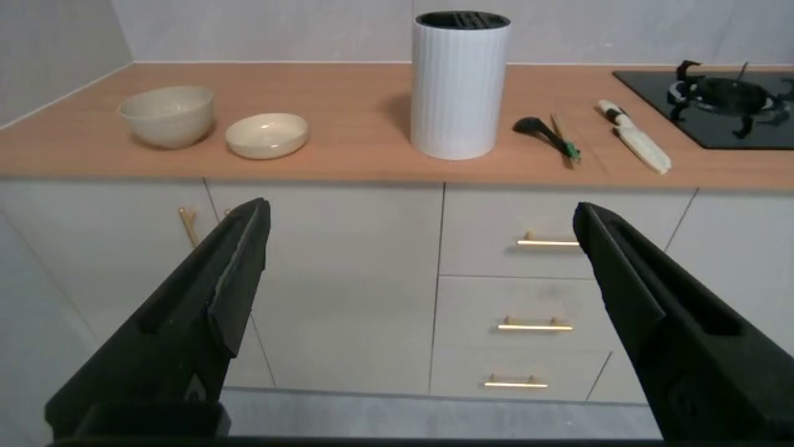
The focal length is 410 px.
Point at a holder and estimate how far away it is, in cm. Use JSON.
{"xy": [459, 82], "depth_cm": 54.7}
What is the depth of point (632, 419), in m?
1.029
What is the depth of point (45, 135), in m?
0.705
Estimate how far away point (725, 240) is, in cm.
67.6
